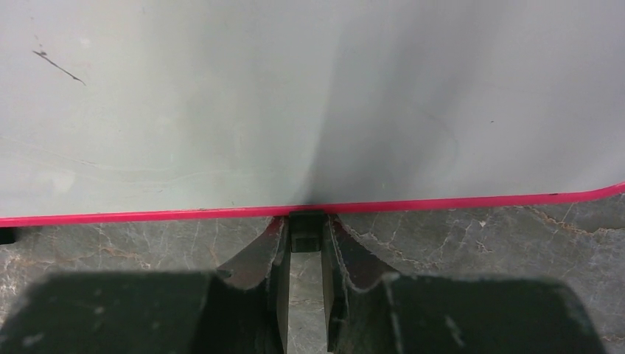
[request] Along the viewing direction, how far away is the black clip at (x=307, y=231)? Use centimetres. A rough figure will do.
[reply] 14 centimetres.
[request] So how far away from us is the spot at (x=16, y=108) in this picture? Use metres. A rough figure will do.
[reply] 0.14 metres.
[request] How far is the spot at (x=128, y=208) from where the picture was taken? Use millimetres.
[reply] 151 millimetres.
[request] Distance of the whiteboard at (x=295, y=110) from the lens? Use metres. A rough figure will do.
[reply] 0.13 metres.
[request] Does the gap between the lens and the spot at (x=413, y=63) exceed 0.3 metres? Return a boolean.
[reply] False
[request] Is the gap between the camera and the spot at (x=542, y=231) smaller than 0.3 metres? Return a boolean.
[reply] True
